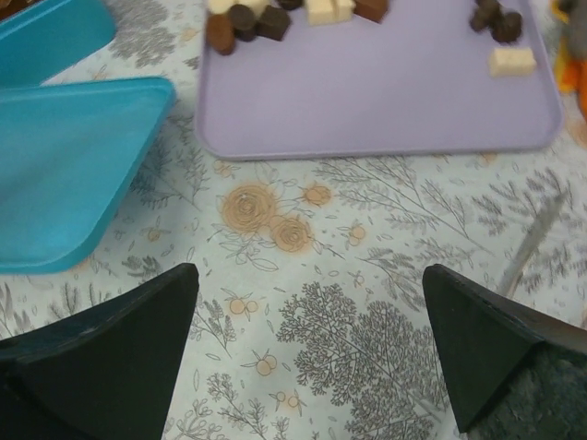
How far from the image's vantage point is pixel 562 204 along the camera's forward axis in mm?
303

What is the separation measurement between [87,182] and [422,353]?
0.24 metres

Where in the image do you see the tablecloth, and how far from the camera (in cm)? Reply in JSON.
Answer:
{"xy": [332, 230], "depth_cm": 30.9}

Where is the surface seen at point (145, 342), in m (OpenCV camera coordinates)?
(-0.039, 0.032, 0.106)

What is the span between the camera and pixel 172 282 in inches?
4.94

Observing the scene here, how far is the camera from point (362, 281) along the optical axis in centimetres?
29.4

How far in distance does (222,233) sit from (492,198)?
215 mm

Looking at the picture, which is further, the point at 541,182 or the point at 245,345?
the point at 541,182

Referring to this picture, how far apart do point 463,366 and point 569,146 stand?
29.7cm

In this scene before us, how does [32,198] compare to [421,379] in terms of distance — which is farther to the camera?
[421,379]

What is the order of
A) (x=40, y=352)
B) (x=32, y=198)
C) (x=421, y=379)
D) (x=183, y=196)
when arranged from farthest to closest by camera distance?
1. (x=183, y=196)
2. (x=421, y=379)
3. (x=32, y=198)
4. (x=40, y=352)

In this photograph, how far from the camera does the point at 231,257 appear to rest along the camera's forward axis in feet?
1.01

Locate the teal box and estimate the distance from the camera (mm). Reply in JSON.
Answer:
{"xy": [18, 45], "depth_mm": 339}

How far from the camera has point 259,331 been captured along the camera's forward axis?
28.6cm

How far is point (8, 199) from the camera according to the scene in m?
0.24

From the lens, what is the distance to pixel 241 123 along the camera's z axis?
1.134 feet

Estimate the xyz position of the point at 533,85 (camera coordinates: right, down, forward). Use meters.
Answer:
(0.210, -0.118, 0.338)

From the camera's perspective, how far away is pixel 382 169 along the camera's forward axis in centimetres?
32.5

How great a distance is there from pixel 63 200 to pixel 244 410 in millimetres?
176
